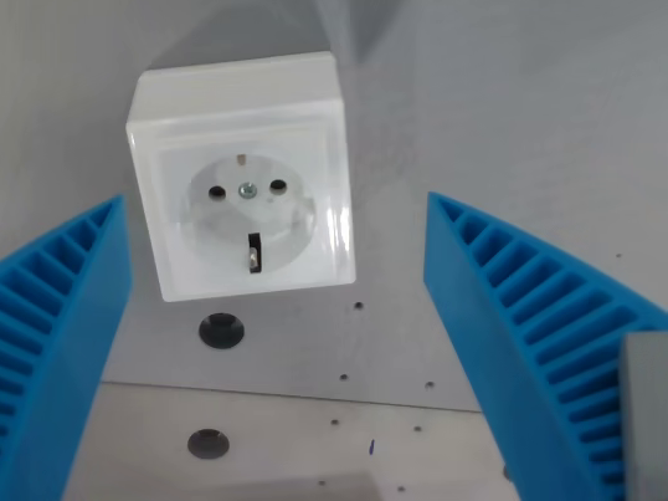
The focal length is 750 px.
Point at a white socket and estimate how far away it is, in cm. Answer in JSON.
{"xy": [239, 146], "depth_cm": 20.6}
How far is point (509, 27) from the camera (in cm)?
24.2
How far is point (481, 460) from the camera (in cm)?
33.1
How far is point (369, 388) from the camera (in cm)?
31.1
